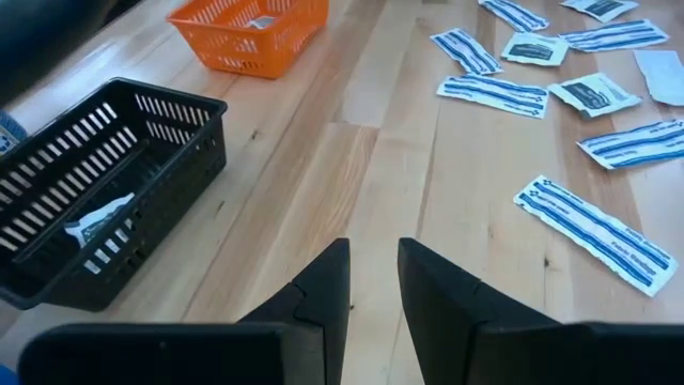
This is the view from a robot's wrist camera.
(1) Does hugging the right side of the frame give more or less clearance from the white packet located at x=532, y=48 than hugging the left side?
Solution: Less
(2) To set a cup down right next to the white packet located at x=532, y=48, which side of the image should it go on, right or left?
Solution: Right
(3) The narrow white-and-blue packet located at x=635, y=258 would end up on which side, left or right, if the picture were turned through 180°?
Solution: Left
(4) If someone wrongly assumed the white packet located at x=532, y=48 and the narrow white-and-blue packet located at x=635, y=258 were equally far from the camera, would they overestimate or underestimate how big the white packet located at x=532, y=48 is compared with the narrow white-and-blue packet located at x=635, y=258?
Solution: Underestimate
